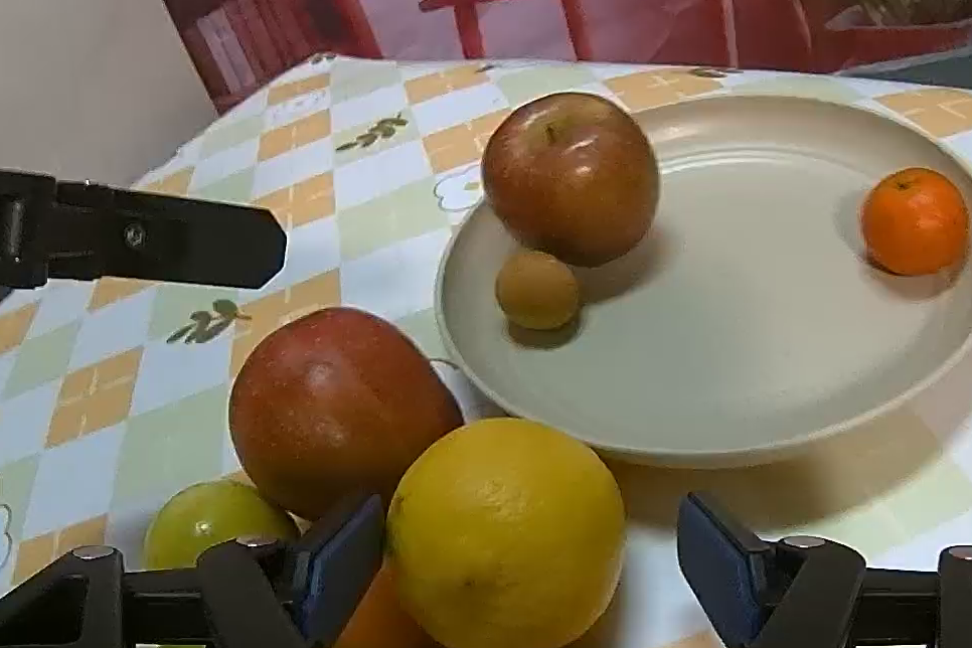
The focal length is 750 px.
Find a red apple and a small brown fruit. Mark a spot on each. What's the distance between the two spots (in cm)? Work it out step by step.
Red apple: at (569, 169), depth ≈ 25.1 cm
Small brown fruit: at (535, 287), depth ≈ 25.2 cm
Difference in the image plane ≈ 4.2 cm
Depth difference = 25.2 - 25.1 = 0.1 cm
Distance = sqrt(difference in the image plane^2 + depth difference^2) = sqrt(4.2^2 + 0.1^2) = 4.2 cm
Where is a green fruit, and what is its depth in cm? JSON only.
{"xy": [211, 514], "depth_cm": 18.7}
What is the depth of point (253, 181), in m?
0.452
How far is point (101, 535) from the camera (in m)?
0.250
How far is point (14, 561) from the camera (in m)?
0.250
